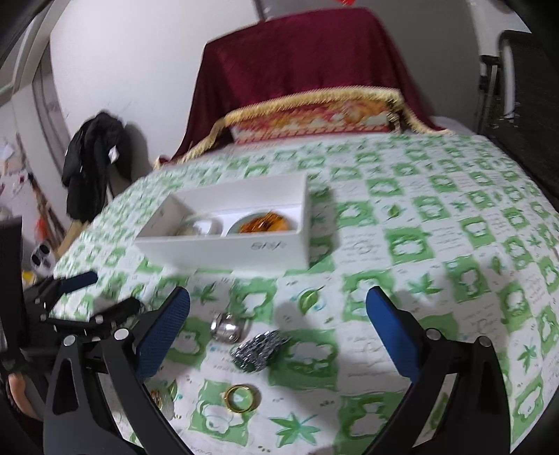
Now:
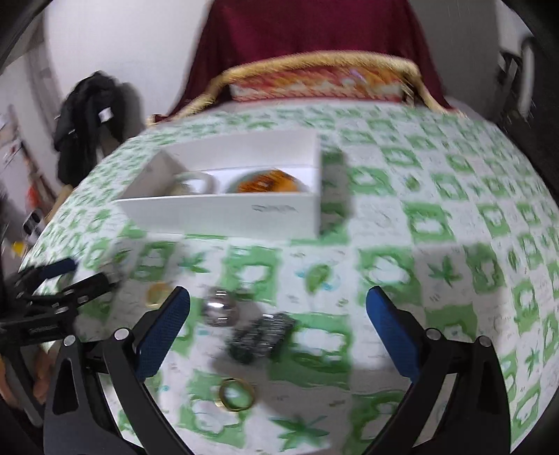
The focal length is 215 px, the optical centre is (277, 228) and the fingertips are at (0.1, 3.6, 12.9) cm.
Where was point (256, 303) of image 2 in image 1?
[256, 324]
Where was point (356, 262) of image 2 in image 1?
[341, 286]
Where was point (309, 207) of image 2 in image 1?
[300, 242]
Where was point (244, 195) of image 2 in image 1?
[245, 235]
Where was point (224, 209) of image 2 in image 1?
[228, 248]
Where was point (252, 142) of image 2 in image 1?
[249, 188]
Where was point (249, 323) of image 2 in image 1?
[251, 339]
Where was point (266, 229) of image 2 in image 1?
[264, 263]
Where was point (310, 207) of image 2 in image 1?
[301, 242]
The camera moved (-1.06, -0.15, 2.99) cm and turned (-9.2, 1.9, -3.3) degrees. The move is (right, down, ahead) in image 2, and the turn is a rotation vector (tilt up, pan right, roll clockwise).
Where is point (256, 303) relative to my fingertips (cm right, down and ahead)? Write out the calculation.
Same point in image 1: (256, 324)
Lens distortion: too large to triangulate
Estimated depth ≈ 13.0 cm
Right of the camera ≈ -1.3 cm
Down from the camera ≈ 4.8 cm
Offset = (right, down, depth) - fingertips = (-1.3, 4.8, 13.0) - (0.1, 3.6, 12.9) = (-1.4, 1.2, 0.1) cm
Between the fingers? maybe
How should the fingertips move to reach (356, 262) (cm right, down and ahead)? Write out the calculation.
Same point in image 1: (341, 286)
Lens distortion: small
With the camera's turn undone = (341, 286) rotated by (9.2, -1.9, 3.3) degrees = (329, 253)
Disparity in x = 329 - 356 = -27 px
Pixels from centre = 329 - 277 = 52 px
Depth = (focal length × move right - pixels from centre × move ahead) / disparity = (215 × (-1.06) - 52 × 2.99) / (-27) = (-227.9 - 155.48) / (-27) = -383.38 / (-27) = 14.2 cm
Right of the camera ≈ 5.6 cm
Down from the camera ≈ 2.4 cm
Offset = (right, down, depth) - fingertips = (5.6, 2.4, 14.2) - (0.1, 3.6, 12.9) = (5.5, -1.2, 1.3) cm
Between the fingers? no
